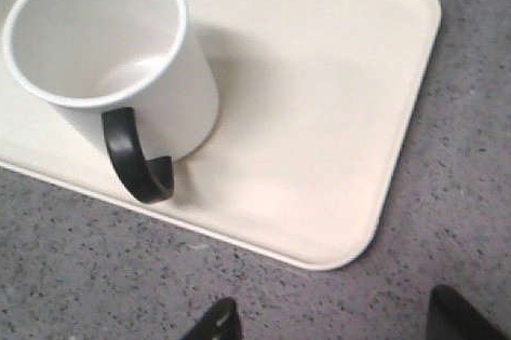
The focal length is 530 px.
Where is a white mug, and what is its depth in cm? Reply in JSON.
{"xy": [101, 42], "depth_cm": 32.5}
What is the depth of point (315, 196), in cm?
32.6
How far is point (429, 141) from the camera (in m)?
0.34
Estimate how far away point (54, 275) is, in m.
0.32
